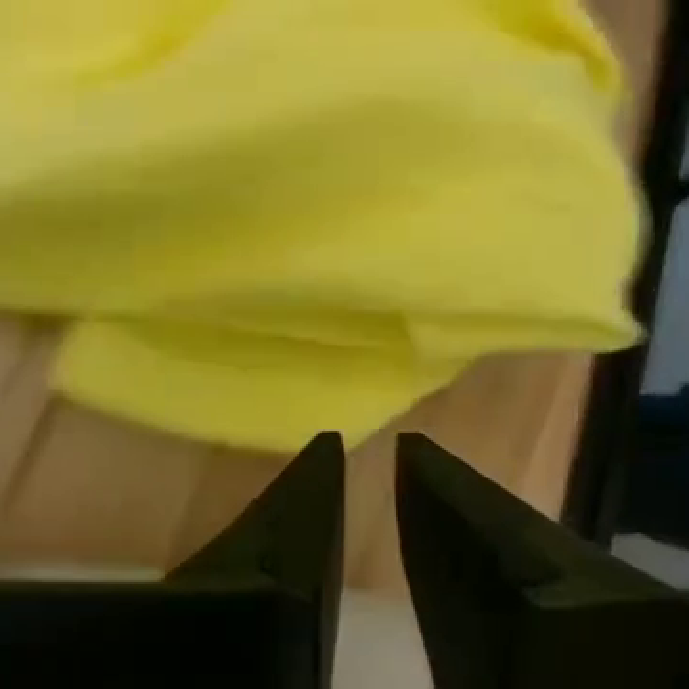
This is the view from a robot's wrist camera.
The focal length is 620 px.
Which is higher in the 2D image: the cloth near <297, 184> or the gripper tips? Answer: the cloth near <297, 184>
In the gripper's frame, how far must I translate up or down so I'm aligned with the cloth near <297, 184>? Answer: 45 millimeters up
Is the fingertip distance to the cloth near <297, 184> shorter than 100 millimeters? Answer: yes
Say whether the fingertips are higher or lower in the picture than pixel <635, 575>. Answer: higher
